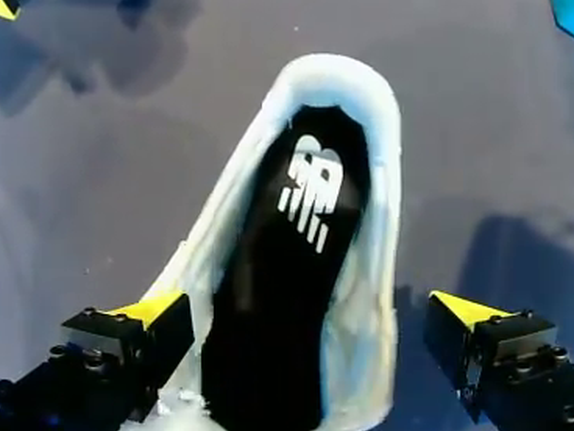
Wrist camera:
- What's the extra depth of the spot at pixel x=133, y=5 beyond the black insole at x=286, y=263? (in m)
- Roughly 0.060 metres
- What's the extra depth of the spot at pixel x=437, y=74 beyond the spot at pixel x=297, y=85? (in m)
- Roughly 0.119 metres
- What's the extra depth of the spot at pixel x=499, y=233 beyond the spot at pixel x=382, y=330? (in m)
- Roughly 0.100 metres
- How long would a straight line from the spot at pixel x=382, y=330 to the black insole at x=286, y=263 be? (in m)
- Roughly 0.070 metres
- What distance separates the spot at pixel x=357, y=28 from the camera? (in m)
- Roughly 0.224 metres
- Depth of the spot at pixel x=39, y=172 from the viewer? (in m)
- Roughly 0.215 metres
- Not the pixel distance, the real one: how far is the spot at pixel x=357, y=28 from the spot at pixel x=437, y=74? (in m)
- Roughly 0.073 metres
